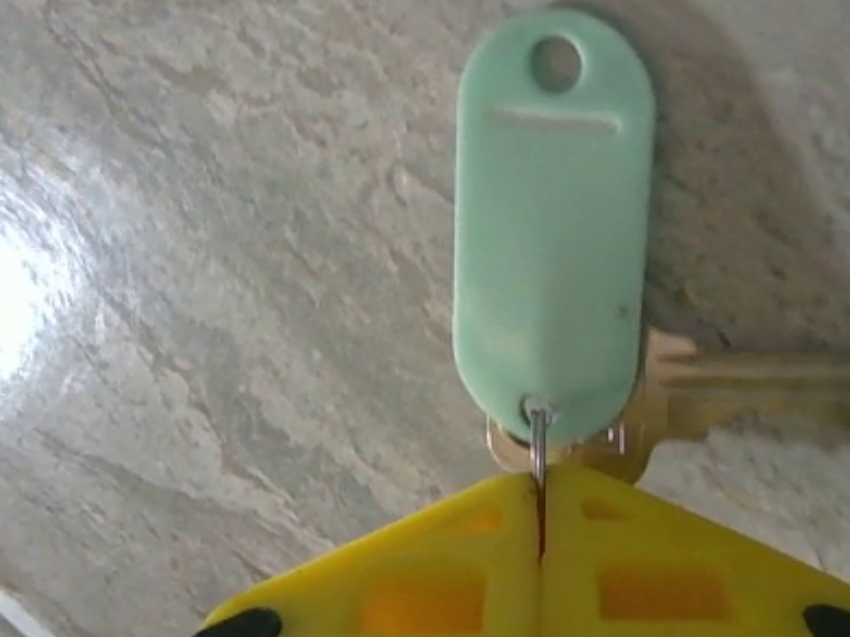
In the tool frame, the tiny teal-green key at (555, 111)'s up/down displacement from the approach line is 4 cm up.
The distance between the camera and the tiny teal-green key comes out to 9 cm.
